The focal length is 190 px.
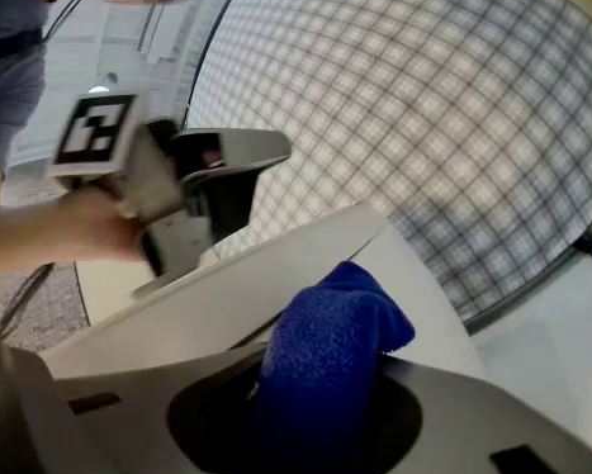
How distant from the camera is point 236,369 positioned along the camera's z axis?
0.07 metres

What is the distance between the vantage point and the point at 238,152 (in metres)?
0.14

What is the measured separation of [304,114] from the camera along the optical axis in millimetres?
591

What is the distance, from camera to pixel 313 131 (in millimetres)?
587

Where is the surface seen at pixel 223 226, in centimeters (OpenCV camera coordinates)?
(-7.1, -1.1, 18.3)

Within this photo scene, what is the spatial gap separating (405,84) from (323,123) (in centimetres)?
26.2

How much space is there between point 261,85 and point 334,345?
90.4cm

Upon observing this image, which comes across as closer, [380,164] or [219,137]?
[219,137]

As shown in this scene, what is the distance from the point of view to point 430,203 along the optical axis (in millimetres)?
430

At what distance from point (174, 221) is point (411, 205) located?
522 mm

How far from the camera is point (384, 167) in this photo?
1.589 ft

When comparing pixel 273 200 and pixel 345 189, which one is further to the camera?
pixel 273 200

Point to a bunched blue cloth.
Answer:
(334, 328)

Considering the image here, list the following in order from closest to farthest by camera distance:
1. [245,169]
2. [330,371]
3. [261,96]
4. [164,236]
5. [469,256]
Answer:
[330,371] → [164,236] → [245,169] → [469,256] → [261,96]

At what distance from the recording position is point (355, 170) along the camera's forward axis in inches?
21.13

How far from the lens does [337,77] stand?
493mm

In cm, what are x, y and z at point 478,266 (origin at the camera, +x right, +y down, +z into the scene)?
(46.6, 7.0, 37.3)

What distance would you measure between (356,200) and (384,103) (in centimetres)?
28.8
